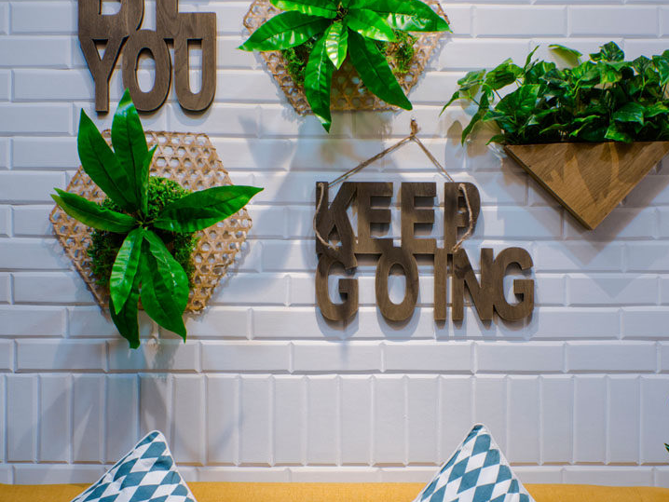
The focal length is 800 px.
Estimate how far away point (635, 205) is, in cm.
184.9
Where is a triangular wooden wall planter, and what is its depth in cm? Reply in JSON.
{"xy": [589, 171], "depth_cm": 177.1}
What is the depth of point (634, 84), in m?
1.728
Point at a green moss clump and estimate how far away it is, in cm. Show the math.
Pixel: (155, 209)
Endpoints: (90, 266), (188, 190)
Size in the image = √((188 − 90)² + (266 − 190)²) = 124 px
Actual size ≈ 27.1 cm
Depth = focal length × actual size / size in the image = 800 × 27.1 / 124 = 174.8 cm
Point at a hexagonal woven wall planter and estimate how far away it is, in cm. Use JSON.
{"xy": [347, 75], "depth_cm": 181.8}
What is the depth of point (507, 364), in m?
1.835
